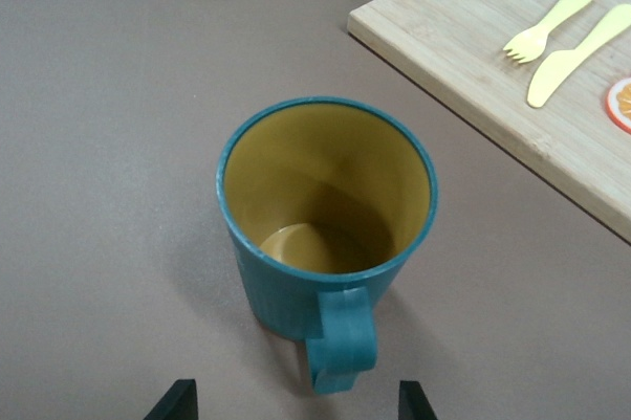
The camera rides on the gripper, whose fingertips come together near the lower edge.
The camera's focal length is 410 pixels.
<question>can u tell if the cutting board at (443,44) is left or right of gripper</question>
<answer>right</answer>
<question>Along the gripper's axis, how far is the cutting board ahead of the jaws, in cm? Leave out the unit.</question>
<answer>18</answer>
<question>Robot self-check: advance 3 cm in gripper direction; still short of the cup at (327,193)? (Y/N)</question>
<answer>Y.</answer>
